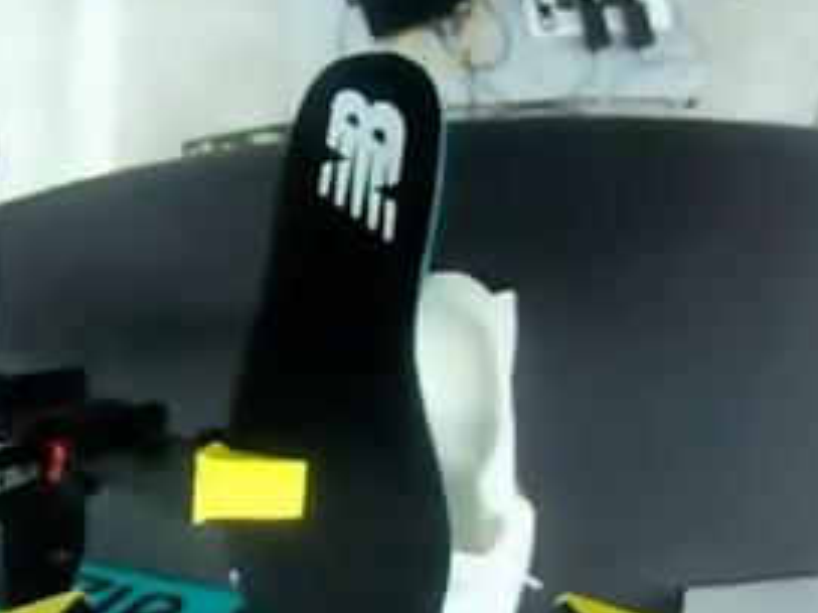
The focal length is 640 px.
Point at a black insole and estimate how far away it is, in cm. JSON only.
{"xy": [342, 590], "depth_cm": 23.1}
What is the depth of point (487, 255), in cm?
47.3
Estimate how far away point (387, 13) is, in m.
1.06
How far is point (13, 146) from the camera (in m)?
1.50
